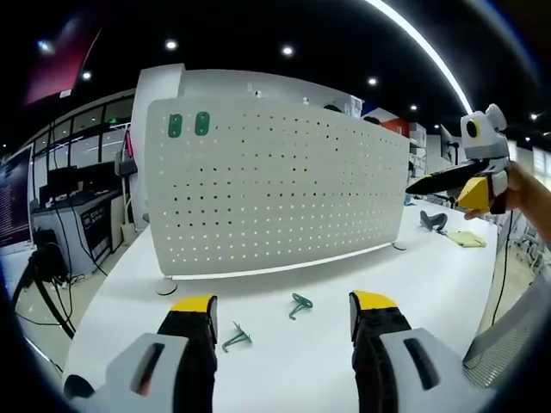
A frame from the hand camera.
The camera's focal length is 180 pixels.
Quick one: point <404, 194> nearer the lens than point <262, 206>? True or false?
False
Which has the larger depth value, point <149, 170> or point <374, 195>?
Point <374, 195>
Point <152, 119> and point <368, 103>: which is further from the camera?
Point <368, 103>
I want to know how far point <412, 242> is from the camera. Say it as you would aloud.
Fifty-six centimetres
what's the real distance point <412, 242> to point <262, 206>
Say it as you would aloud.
Fifty-nine centimetres
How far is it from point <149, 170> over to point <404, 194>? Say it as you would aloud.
Seventy centimetres
